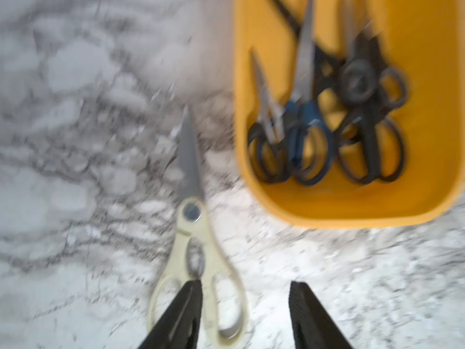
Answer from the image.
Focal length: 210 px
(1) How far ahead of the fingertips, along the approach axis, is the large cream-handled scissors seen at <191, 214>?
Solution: 8.5 cm.
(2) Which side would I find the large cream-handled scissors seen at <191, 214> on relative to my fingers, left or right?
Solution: Left.
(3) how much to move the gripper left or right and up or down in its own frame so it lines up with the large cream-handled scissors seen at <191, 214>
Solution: 4.5 cm to the left / 2.6 cm down.
